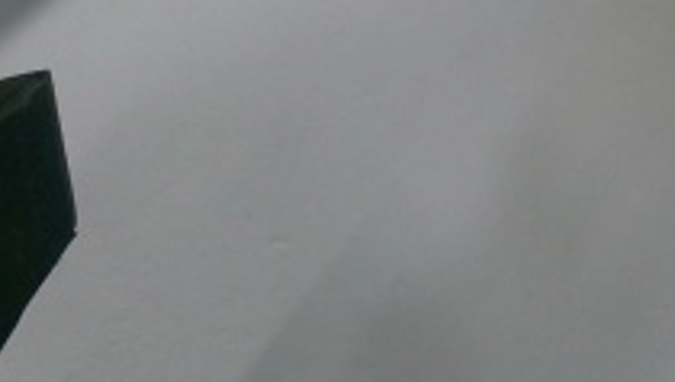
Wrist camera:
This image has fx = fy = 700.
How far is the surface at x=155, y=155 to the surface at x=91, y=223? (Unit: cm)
They're about 2.2 cm apart.
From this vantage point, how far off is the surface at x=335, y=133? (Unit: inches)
It's about 6.6 in away.
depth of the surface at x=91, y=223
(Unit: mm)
Estimated at 164 mm.
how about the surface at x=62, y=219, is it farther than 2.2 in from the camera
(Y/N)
Y
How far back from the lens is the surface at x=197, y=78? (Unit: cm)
Estimated at 17.9 cm.
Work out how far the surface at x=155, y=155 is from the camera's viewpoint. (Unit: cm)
Roughly 17.0 cm.
